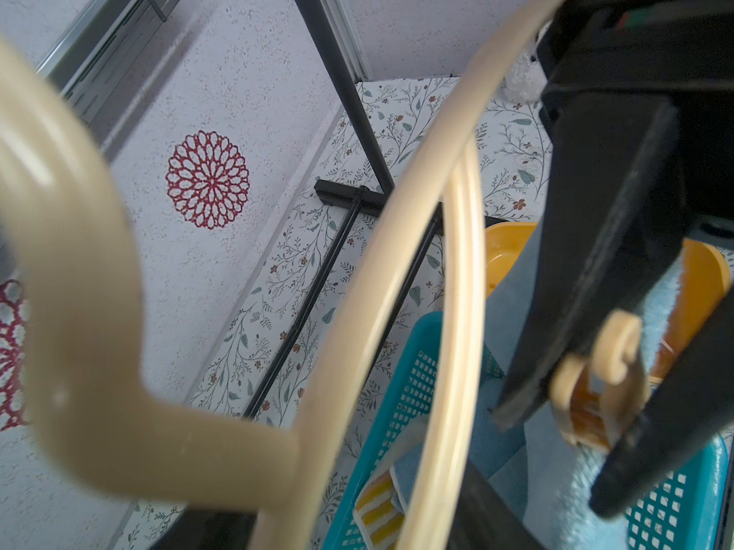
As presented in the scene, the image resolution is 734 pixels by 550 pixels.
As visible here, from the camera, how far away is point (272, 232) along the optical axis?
691mm

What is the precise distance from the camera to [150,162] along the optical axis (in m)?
0.469

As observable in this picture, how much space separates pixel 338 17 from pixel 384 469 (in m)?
0.778

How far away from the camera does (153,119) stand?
17.79 inches

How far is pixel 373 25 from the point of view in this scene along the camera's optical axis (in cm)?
70.5

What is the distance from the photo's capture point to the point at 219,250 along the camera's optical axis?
2.014 feet

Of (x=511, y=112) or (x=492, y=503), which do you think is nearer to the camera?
(x=492, y=503)

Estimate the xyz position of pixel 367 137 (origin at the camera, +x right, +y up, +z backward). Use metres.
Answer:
(-0.002, 0.171, -0.407)

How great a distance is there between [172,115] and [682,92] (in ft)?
1.921

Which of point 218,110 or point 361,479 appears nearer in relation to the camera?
point 361,479

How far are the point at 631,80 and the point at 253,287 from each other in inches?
25.89

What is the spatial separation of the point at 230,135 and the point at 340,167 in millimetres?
230

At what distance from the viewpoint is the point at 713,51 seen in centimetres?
6.6

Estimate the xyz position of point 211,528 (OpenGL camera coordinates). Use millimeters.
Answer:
(-28, -42, -53)

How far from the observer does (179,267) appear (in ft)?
1.842

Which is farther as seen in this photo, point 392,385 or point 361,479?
point 392,385

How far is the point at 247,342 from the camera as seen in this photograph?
0.604 m
